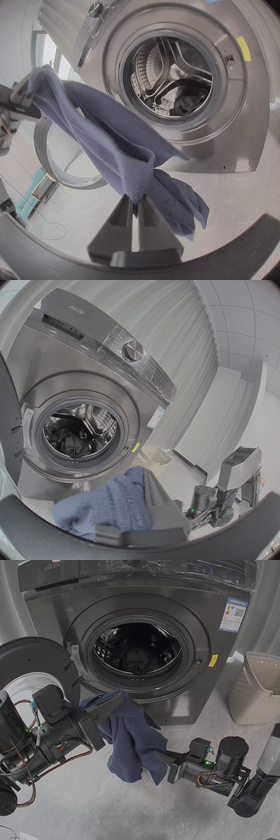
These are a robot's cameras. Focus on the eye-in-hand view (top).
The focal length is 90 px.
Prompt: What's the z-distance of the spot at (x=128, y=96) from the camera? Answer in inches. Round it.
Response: 13 in.

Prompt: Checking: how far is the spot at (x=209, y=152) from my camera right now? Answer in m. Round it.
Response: 0.32 m.

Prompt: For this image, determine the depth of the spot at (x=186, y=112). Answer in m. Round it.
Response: 0.35 m.

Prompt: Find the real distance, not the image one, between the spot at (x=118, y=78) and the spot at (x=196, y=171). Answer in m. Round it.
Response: 0.55 m.

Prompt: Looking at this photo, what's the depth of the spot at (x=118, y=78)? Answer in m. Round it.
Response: 0.29 m.

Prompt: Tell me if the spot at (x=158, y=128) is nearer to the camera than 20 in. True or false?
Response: True.

